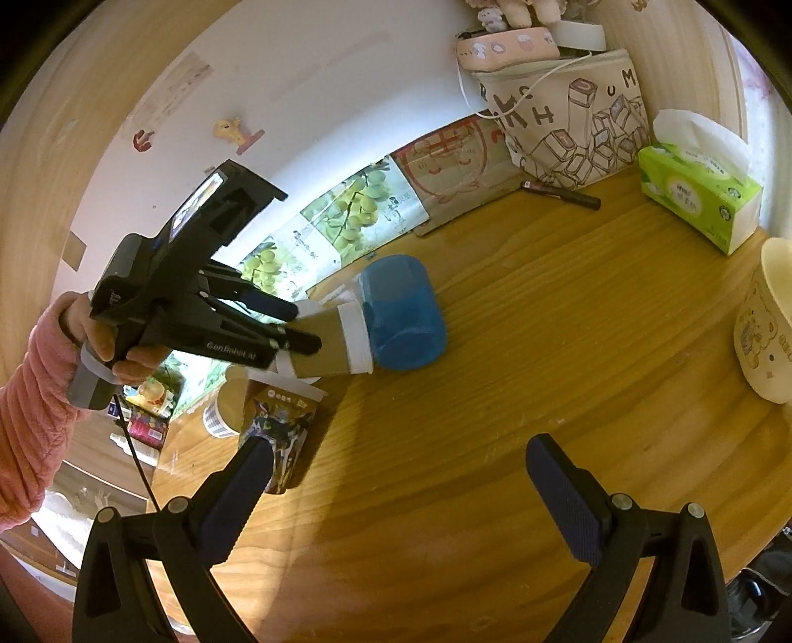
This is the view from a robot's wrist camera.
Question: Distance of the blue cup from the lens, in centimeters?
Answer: 24.5

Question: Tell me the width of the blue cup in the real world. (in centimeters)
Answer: 6.1

